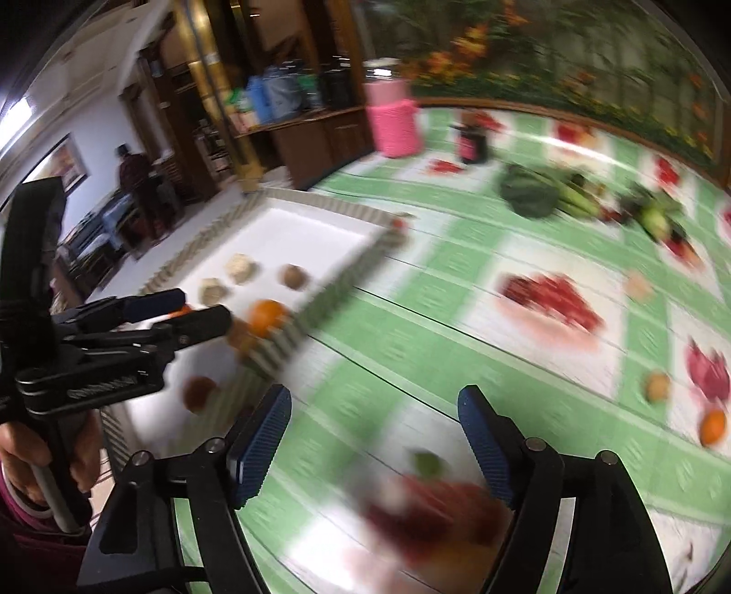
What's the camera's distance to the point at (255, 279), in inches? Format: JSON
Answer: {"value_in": 11}
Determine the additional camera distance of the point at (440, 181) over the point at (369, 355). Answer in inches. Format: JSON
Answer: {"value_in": 6}
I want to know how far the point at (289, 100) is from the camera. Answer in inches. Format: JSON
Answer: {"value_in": 45}
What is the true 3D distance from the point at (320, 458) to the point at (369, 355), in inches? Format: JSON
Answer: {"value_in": 3}
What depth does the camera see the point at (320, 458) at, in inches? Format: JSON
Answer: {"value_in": 6}
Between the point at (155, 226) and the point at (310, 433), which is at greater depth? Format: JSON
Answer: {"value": "point at (155, 226)"}
